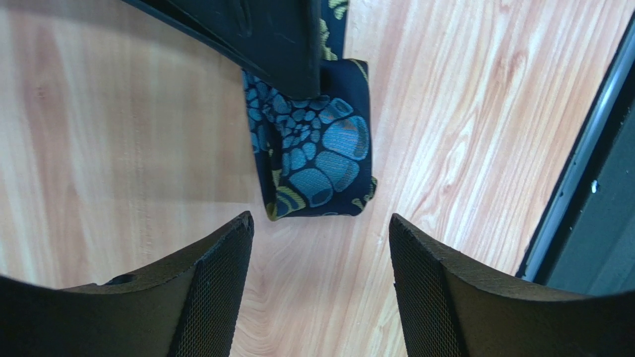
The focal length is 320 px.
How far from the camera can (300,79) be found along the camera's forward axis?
11.6 centimetres

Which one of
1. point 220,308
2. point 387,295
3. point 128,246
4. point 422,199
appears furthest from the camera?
point 387,295

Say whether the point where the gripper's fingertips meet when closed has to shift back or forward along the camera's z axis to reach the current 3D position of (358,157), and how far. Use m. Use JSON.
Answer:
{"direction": "back", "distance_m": 0.022}

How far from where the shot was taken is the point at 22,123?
0.129 m

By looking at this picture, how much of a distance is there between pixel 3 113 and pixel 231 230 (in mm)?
103

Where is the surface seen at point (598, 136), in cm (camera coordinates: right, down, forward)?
(16.5, -2.7, 19.0)

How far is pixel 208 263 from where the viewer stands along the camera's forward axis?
3.60 inches

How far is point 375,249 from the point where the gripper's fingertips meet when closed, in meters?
0.055

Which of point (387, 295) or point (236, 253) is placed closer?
point (236, 253)

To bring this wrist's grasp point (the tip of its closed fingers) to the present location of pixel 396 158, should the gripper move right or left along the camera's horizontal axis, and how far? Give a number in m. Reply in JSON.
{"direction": "right", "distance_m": 0.040}

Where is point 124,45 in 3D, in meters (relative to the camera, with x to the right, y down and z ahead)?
(-0.078, -0.054, 0.126)

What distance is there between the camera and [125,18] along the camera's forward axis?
122 millimetres

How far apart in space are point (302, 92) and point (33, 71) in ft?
0.343

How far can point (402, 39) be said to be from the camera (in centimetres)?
14.6

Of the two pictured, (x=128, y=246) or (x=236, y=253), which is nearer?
(x=236, y=253)

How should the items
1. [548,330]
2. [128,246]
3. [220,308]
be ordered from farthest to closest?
[128,246]
[220,308]
[548,330]

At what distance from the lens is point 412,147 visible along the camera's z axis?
0.552 feet

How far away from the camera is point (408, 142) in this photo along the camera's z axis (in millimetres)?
166

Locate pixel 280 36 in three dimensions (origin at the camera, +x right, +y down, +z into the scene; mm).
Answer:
(-13, -47, 103)

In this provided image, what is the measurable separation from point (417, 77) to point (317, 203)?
0.261 ft

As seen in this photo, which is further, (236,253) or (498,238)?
(498,238)

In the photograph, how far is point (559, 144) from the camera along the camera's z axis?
0.186 m

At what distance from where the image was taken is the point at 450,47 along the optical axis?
0.152 meters

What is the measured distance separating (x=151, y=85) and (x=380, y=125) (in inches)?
4.10

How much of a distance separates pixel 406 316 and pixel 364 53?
4.40 inches

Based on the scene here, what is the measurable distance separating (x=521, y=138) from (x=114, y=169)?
20.9 centimetres

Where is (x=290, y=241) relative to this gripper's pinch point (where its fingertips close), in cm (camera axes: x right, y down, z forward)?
(-1.6, 1.4, 2.6)
